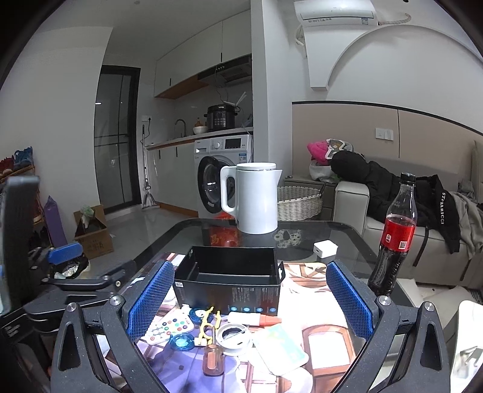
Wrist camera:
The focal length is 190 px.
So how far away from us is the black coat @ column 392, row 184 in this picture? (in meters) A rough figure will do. The black coat @ column 392, row 184 sits about 0.96 meters away.
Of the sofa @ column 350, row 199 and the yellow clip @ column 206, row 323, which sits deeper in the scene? It's the sofa.
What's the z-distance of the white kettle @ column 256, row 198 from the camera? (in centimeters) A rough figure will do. It's about 58 centimeters away.
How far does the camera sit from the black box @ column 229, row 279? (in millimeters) Approximately 375 millimeters.
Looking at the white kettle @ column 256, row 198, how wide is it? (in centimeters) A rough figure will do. That'd be about 20 centimeters.
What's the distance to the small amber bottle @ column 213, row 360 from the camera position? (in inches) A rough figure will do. I'd estimate 7 inches.
